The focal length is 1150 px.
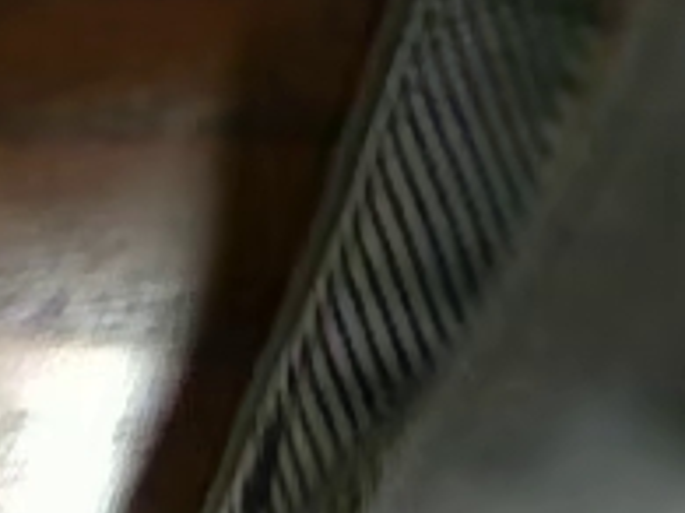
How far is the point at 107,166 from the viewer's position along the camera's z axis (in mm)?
104

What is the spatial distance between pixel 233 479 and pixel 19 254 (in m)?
0.03

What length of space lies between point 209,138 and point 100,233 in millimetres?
13

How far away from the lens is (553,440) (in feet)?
0.41

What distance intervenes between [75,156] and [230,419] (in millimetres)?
30

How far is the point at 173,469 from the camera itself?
0.12 meters

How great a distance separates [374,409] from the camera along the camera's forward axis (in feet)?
0.39

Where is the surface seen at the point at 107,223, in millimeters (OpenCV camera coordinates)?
(-21, -3, 106)

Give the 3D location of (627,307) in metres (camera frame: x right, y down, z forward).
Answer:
(0.030, 0.005, 0.120)

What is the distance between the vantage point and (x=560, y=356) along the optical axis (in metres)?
0.12

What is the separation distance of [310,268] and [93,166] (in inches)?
0.89

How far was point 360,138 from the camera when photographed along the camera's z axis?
10.8cm

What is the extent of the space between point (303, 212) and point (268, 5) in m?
0.02

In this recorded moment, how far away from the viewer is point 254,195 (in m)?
0.11

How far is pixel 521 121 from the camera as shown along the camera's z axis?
11.0 cm

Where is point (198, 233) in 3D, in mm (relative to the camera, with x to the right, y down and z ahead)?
(-13, -2, 108)

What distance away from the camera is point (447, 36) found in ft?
0.35
